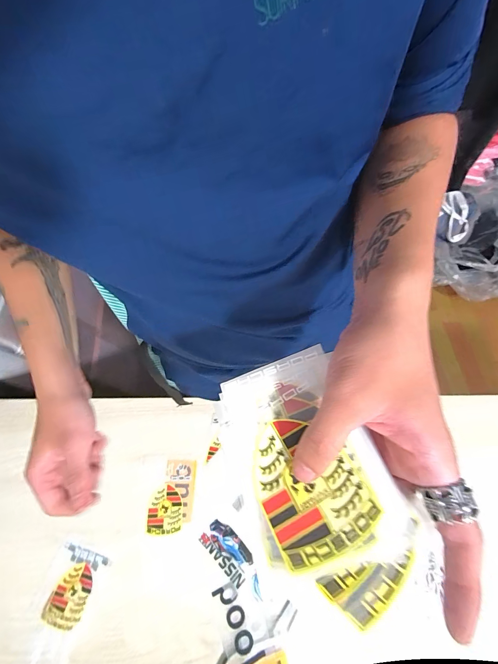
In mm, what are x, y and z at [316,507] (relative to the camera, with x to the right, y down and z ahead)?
(39, 101, 177)

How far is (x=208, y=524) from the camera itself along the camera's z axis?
49.4 centimetres

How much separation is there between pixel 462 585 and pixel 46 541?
1.886 feet

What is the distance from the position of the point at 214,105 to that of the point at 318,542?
0.819 feet

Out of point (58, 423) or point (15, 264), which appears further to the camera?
point (15, 264)

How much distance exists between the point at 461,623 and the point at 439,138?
32.3 cm

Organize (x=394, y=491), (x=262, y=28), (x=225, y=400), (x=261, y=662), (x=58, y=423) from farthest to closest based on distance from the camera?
(x=261, y=662)
(x=58, y=423)
(x=225, y=400)
(x=394, y=491)
(x=262, y=28)

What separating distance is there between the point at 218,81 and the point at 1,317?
66.1cm

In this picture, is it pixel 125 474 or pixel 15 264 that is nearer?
pixel 15 264

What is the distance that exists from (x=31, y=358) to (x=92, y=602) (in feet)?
1.265

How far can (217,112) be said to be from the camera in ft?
0.584

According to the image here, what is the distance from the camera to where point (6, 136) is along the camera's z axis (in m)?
0.186

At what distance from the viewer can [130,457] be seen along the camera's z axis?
0.530 meters

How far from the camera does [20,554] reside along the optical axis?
0.477 metres

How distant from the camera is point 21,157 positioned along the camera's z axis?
0.196m

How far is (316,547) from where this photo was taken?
0.546 ft

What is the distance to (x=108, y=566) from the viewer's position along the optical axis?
0.466m

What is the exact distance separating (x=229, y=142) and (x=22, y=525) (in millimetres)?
631

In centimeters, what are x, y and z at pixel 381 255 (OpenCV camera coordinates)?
(9.2, -5.3, 21.3)

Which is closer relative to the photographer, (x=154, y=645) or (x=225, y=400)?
(x=225, y=400)

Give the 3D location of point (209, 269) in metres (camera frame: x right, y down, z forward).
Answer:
(-0.033, -0.053, 0.258)

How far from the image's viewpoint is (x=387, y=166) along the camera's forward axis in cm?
26.1

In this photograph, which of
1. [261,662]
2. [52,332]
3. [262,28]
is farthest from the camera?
[261,662]
